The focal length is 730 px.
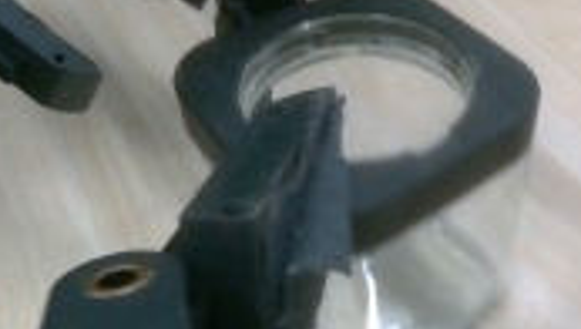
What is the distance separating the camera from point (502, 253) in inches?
9.33

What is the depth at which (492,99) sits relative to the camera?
0.165m

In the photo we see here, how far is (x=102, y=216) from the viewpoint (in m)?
0.274

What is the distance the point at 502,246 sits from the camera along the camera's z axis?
0.238 metres

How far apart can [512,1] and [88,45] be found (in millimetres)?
194

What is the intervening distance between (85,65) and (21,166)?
0.083m

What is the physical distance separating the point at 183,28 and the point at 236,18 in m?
0.156

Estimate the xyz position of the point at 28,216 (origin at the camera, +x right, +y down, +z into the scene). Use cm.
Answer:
(-8.7, 1.7, 27.8)

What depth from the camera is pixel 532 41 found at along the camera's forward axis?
0.313 meters

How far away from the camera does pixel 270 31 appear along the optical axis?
0.191 m

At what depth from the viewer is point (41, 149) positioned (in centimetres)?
30.1

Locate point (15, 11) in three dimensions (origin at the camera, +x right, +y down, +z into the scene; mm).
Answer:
(-77, -45, 228)

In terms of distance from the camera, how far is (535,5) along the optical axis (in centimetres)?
33.3

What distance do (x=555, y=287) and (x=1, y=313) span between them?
0.170 m

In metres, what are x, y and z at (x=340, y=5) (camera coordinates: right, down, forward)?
(0.013, -0.043, 0.195)

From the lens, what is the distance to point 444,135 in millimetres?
160
